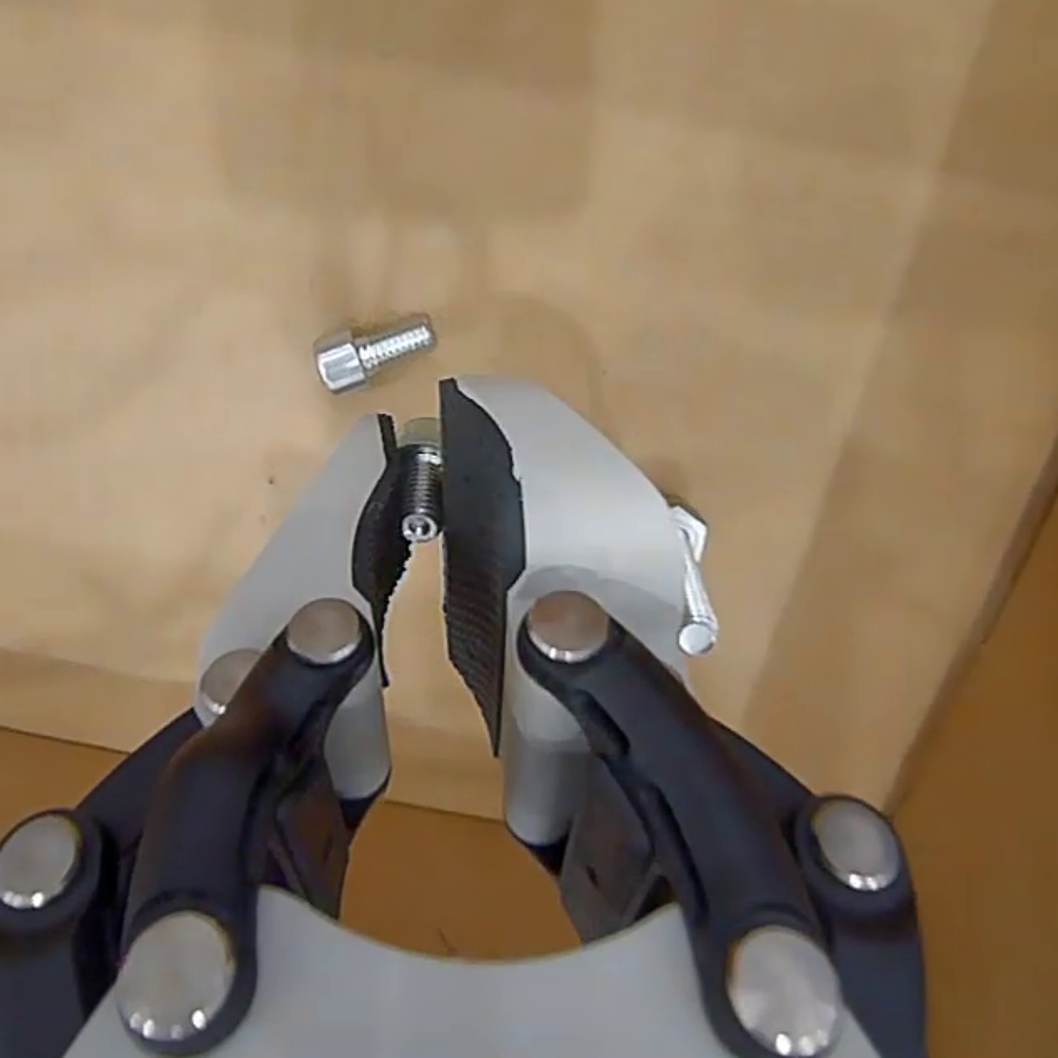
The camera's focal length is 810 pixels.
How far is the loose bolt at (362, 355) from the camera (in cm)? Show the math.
Actual size: about 2.2 cm
Endpoints: (318, 370), (433, 332)
Size in pixels = sqrt((433 - 318)^2 + (370 - 332)^2) = 121 px
Depth = focal length * actual size / size in pixels = 810 * 2.2 / 121 = 14.7 cm
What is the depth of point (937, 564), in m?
0.161
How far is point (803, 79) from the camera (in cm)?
13.1
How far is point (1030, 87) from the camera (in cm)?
12.8
